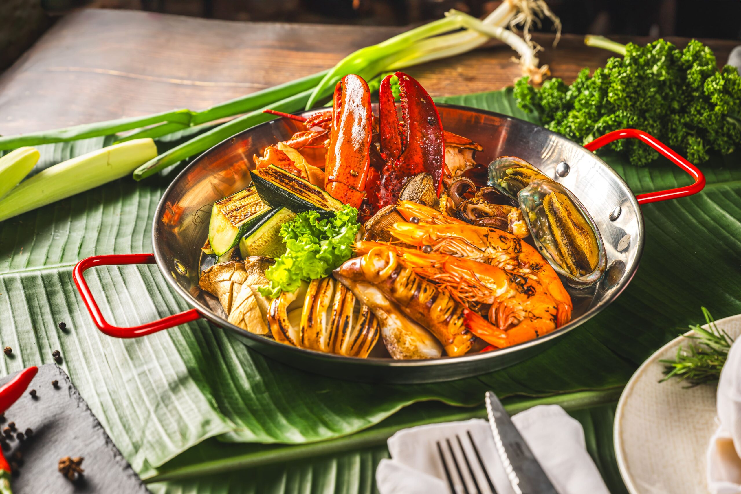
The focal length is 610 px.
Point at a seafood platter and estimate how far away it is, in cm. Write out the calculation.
Position in the image: (413, 228)
Edges: (79, 264), (702, 183)
Apparent size = sqrt((702 - 79)^2 + (264 - 183)^2) = 628 px
Real size ≈ 36.0 cm
Depth = focal length * real size / apparent size = 610 * 36.0 / 628 = 35.0 cm
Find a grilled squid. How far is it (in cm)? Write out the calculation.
Position in the image: (412, 296)
Edges: (354, 257), (471, 341)
Apparent size = sqrt((471 - 354)^2 + (341 - 257)^2) = 144 px
Real size ≈ 7.2 cm
Depth = focal length * real size / apparent size = 610 * 7.2 / 144 = 30.5 cm
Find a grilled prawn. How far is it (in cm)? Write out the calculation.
Position in the image: (487, 289)
Edges: (361, 241), (556, 327)
Apparent size = sqrt((556 - 361)^2 + (327 - 241)^2) = 213 px
Real size ≈ 11.3 cm
Depth = focal length * real size / apparent size = 610 * 11.3 / 213 = 32.4 cm
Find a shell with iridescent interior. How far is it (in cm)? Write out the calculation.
Position in the image: (563, 231)
Edges: (531, 182), (596, 281)
Apparent size = sqrt((596 - 531)^2 + (281 - 182)^2) = 118 px
Real size ≈ 6.8 cm
Depth = focal length * real size / apparent size = 610 * 6.8 / 118 = 35.2 cm
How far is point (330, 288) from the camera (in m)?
0.31
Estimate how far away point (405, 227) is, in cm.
35.0
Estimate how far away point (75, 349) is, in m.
0.34
